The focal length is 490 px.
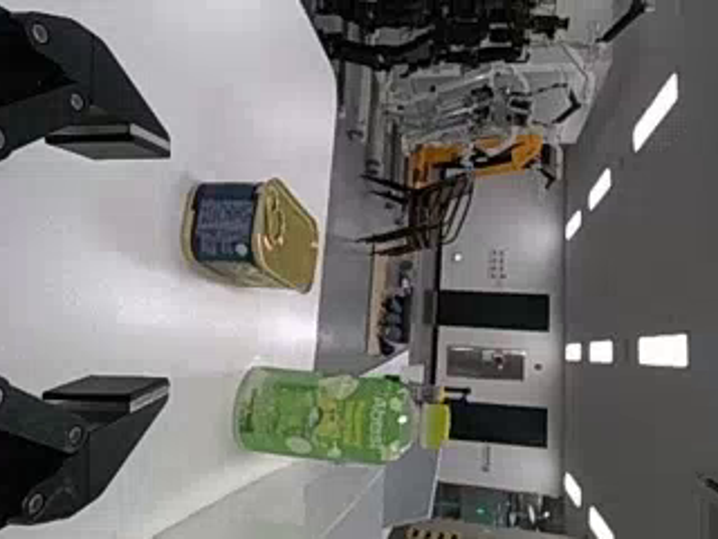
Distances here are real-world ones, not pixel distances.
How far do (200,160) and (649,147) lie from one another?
588.0 cm

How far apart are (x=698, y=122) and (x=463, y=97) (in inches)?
84.44

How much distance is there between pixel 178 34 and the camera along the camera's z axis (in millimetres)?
273

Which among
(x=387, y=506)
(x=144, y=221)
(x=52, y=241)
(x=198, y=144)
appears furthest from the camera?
(x=387, y=506)

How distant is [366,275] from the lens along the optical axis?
4.376 m

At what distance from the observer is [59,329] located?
0.204m

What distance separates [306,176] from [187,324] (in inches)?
9.14

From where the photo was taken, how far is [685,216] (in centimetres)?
416.3

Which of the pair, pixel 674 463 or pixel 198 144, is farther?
pixel 674 463

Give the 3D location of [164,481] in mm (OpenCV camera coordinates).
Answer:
(-108, 119, 275)

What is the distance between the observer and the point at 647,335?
4.867 m

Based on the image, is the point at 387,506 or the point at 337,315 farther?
the point at 337,315

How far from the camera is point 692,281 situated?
13.022 ft

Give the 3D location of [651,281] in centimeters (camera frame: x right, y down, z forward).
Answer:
(298.9, 12.6, 481.6)

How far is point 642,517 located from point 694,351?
1.982 metres

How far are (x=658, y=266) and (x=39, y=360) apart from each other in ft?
17.857

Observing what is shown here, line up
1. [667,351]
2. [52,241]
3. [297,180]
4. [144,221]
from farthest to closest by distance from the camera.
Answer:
[667,351] > [297,180] > [144,221] > [52,241]

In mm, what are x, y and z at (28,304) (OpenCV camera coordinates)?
(-126, 13, 189)

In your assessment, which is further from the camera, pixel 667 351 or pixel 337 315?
pixel 667 351

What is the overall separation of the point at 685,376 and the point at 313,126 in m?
4.609

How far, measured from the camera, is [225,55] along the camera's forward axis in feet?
1.060

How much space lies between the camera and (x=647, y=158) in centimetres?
513.2

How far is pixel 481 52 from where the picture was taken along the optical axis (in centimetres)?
276.6
